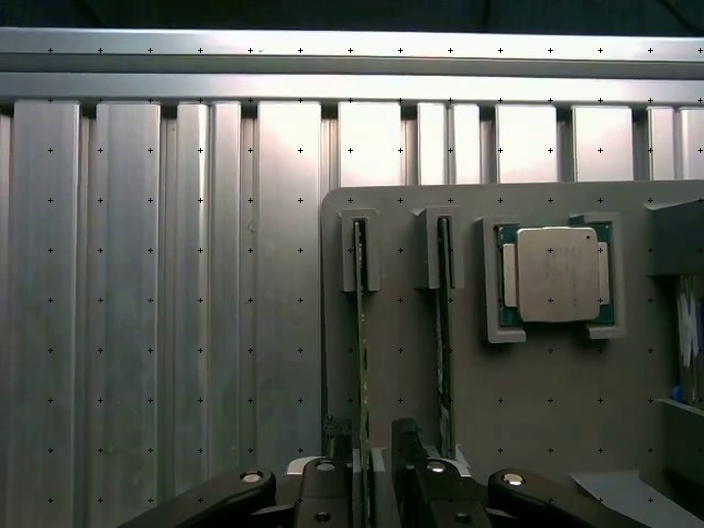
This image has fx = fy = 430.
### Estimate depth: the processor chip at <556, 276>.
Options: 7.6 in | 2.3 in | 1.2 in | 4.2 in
7.6 in

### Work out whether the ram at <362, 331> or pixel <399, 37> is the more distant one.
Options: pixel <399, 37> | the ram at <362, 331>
pixel <399, 37>

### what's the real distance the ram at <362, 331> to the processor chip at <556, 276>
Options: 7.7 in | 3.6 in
3.6 in

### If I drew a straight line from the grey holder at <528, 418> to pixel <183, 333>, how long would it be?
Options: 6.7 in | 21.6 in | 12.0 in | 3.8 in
6.7 in

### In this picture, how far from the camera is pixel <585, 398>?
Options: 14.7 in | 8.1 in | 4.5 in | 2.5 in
8.1 in

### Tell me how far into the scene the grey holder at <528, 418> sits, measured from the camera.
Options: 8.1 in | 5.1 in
8.1 in

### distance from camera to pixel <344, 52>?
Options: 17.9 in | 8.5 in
8.5 in

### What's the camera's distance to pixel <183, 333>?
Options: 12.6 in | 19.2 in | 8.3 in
8.3 in

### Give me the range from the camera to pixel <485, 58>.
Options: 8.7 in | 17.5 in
8.7 in

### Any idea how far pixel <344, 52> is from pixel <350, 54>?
0.1 in

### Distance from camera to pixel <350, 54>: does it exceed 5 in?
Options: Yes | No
Yes

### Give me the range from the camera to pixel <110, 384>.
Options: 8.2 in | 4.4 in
8.2 in

